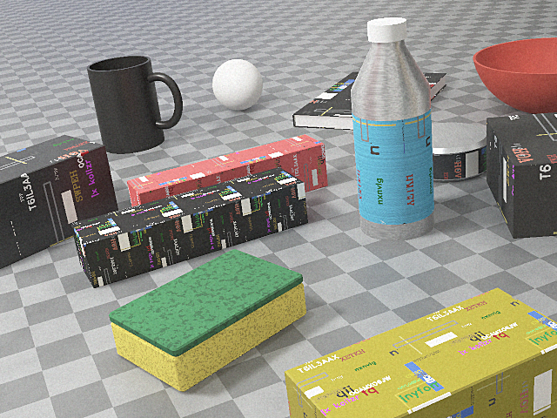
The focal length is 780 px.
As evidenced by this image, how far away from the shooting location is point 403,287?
56.8cm

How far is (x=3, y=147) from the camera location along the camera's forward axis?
3.286 ft

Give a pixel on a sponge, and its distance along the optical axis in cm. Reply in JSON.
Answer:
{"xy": [207, 317], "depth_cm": 49.8}

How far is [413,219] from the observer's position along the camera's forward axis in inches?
24.87

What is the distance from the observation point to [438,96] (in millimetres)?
1005

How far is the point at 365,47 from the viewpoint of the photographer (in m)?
1.31

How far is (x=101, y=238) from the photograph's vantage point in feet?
2.00

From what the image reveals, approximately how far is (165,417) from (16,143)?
2.126ft

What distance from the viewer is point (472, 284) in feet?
1.84

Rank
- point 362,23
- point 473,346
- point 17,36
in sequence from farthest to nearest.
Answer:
point 17,36, point 362,23, point 473,346

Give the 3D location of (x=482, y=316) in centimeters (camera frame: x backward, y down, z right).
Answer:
(-38.7, 5.4, 10.2)

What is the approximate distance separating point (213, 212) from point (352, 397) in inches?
12.82

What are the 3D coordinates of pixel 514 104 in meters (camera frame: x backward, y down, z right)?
(-0.887, -0.119, 0.271)

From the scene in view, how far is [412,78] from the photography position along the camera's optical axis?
595mm

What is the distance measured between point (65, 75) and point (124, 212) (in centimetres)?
78.1

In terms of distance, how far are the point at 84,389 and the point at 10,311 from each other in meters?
0.14

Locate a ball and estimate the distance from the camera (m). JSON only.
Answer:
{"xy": [238, 84], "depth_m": 1.001}

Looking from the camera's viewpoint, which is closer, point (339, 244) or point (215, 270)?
point (215, 270)

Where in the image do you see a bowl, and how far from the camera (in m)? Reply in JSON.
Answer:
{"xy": [552, 60], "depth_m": 0.974}

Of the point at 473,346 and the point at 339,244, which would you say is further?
the point at 339,244

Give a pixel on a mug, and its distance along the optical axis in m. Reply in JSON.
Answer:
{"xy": [130, 104], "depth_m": 0.903}
